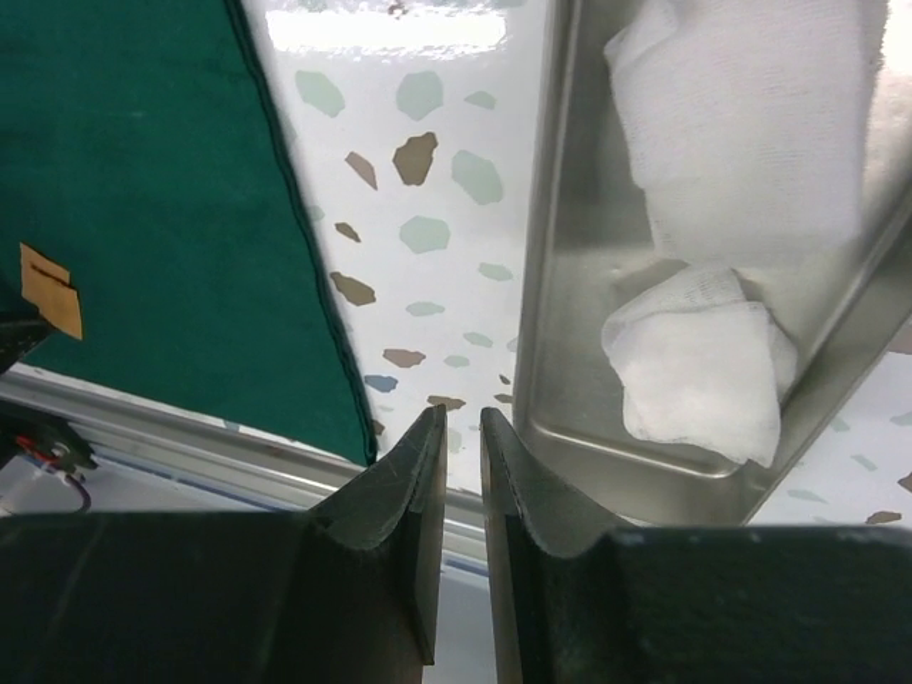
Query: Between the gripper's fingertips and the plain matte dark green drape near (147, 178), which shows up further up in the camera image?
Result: The plain matte dark green drape near (147, 178)
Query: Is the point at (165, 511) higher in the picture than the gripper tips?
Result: Nope
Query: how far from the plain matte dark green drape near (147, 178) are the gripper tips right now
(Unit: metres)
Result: 0.158 m
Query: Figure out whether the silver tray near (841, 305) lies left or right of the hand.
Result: Right
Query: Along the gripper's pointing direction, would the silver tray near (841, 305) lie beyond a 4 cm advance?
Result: Nope
